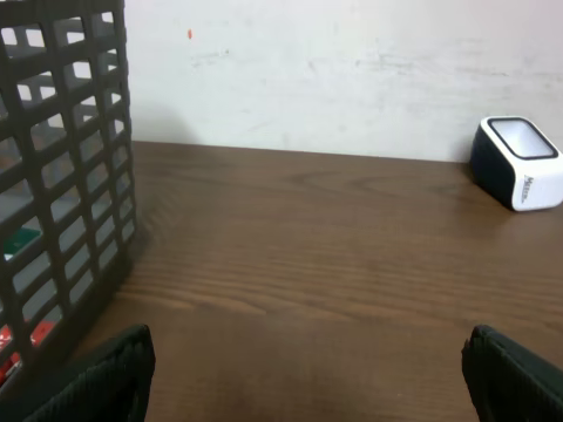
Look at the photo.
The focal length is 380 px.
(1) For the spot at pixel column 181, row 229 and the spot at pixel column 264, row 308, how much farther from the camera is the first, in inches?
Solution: Around 3.9 in, I think.
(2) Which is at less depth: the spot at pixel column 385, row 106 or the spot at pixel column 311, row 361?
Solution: The spot at pixel column 311, row 361 is closer to the camera.
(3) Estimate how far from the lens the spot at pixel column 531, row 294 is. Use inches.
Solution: Somewhere near 13.5 in.
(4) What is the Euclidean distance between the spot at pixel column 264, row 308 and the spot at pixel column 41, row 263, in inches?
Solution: That's roughly 6.5 in.
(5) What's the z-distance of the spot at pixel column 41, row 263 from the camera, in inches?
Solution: It's roughly 10.1 in from the lens.
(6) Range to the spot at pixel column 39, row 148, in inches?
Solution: 9.1 in, roughly.
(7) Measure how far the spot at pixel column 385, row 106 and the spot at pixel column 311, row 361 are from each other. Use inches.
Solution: Estimated: 16.3 in.
